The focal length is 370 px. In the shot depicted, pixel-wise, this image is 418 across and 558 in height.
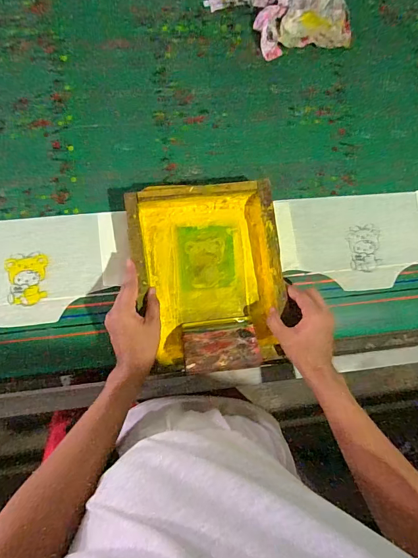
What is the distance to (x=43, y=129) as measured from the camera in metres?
0.661

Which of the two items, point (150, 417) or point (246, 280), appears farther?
point (246, 280)

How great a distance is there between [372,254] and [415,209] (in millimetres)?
127

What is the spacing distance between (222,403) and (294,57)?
2.188 ft

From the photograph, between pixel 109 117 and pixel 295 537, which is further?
pixel 109 117

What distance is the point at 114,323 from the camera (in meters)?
0.550

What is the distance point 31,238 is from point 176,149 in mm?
309

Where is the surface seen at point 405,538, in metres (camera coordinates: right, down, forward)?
(0.231, 0.306, 0.429)

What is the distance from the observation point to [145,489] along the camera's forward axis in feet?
1.183

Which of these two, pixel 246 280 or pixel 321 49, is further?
pixel 321 49

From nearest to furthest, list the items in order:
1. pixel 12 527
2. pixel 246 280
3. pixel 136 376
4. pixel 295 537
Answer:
pixel 295 537
pixel 12 527
pixel 136 376
pixel 246 280

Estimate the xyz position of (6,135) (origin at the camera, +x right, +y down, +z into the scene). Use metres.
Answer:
(-0.362, -0.258, 0.658)

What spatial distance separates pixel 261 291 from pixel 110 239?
0.921 feet

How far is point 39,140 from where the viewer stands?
66.1cm

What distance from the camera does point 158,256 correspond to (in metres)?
0.634

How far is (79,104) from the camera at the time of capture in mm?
668

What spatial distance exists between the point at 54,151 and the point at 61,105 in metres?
0.083

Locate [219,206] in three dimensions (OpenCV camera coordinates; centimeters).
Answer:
(1.9, -12.8, 64.9)

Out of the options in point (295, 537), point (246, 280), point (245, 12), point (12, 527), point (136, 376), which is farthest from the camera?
point (245, 12)

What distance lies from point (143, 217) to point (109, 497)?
0.418m

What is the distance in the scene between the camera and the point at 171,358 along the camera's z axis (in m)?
0.594

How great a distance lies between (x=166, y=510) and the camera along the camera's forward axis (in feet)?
1.082

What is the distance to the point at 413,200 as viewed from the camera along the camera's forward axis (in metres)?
0.697
